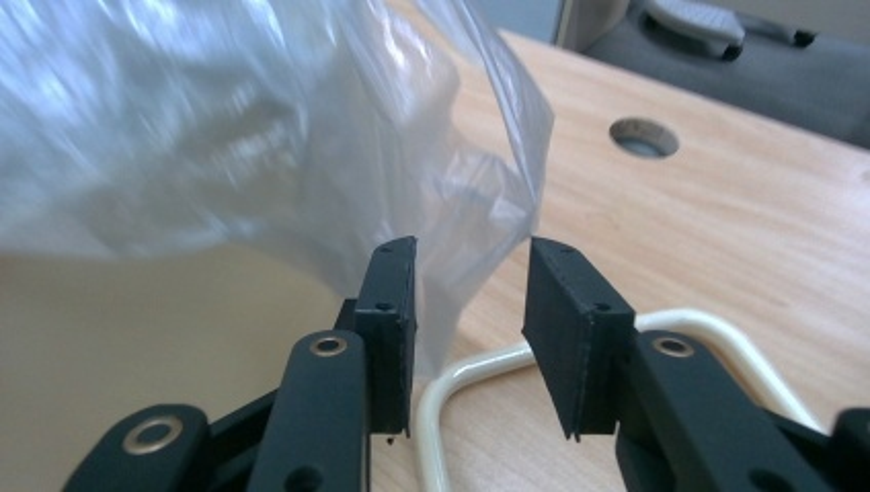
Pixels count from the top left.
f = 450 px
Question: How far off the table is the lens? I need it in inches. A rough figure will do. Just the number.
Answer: 8

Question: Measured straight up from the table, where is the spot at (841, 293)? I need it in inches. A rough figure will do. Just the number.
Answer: 0

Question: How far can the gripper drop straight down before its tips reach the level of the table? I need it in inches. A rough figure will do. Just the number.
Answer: 4

